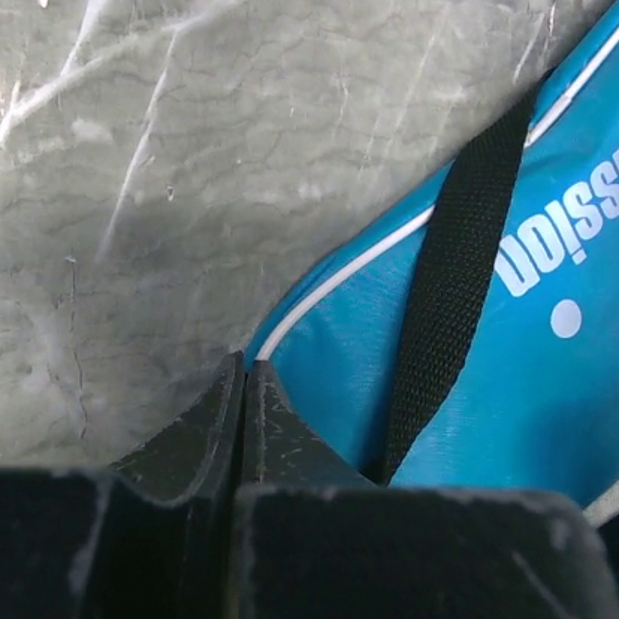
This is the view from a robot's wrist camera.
Taking its longest dimension, the black strap measures about eleven centimetres.
The black strap is roughly two centimetres across.
From the viewpoint of this photo, the bag is eighteen centimetres away.
